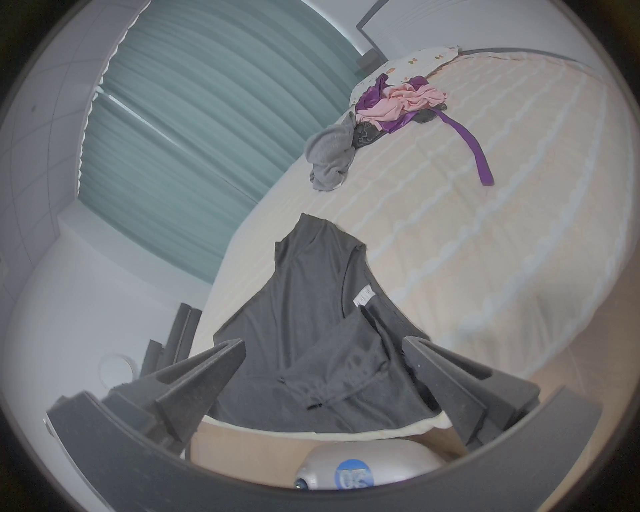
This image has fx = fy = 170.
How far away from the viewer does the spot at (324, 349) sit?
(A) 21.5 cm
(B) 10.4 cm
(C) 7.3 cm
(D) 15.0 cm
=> (A)
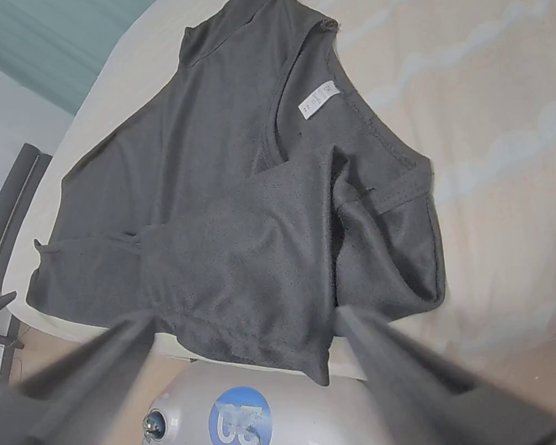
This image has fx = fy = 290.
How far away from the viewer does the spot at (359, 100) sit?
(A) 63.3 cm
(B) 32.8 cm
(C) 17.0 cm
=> (C)
